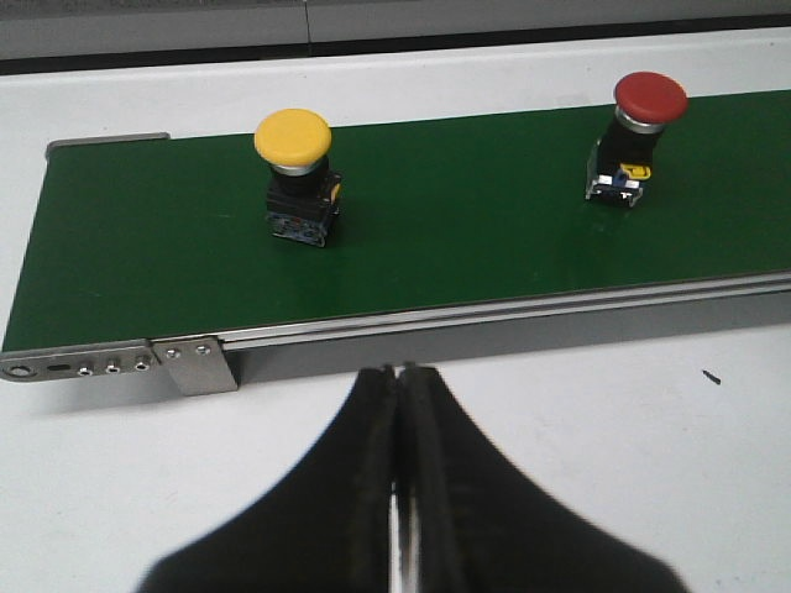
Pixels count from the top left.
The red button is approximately 1.5 in in width.
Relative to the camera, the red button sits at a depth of 12.6 in.
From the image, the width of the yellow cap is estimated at 1.5 in.
